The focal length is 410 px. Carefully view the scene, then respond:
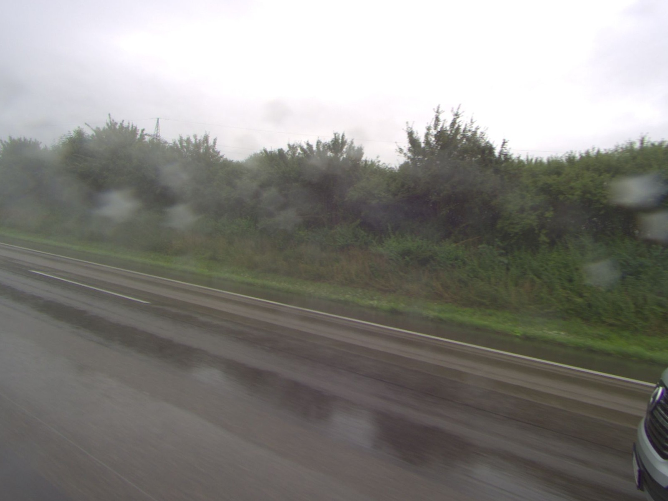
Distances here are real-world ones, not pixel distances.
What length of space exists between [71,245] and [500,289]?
2752 cm

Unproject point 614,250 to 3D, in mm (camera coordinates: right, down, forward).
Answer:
(11266, -4, 15901)

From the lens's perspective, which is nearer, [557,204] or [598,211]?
[598,211]

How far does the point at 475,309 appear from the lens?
15527 millimetres

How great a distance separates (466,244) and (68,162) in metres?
37.5

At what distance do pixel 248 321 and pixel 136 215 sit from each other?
93.9ft

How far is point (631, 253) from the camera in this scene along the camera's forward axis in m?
15.4

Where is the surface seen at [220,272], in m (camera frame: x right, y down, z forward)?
(-5.48, 1.03, 20.25)

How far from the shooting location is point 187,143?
1221 inches

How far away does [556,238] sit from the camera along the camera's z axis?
59.0 feet

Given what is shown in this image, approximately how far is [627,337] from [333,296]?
33.0ft

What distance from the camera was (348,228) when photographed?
890 inches

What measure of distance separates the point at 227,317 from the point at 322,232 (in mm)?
14465

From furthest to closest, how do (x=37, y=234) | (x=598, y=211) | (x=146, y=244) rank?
1. (x=37, y=234)
2. (x=146, y=244)
3. (x=598, y=211)

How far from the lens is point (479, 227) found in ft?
65.7

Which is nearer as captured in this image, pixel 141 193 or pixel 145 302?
pixel 145 302

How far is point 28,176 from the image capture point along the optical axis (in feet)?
153

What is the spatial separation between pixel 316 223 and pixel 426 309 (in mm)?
13106

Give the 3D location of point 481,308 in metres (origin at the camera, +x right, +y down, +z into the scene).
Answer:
(5.68, 2.17, 15.52)

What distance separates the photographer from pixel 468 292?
16253 mm

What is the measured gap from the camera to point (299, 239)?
23223 mm

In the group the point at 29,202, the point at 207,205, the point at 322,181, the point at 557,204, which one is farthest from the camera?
the point at 29,202

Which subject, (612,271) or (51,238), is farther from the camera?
(51,238)
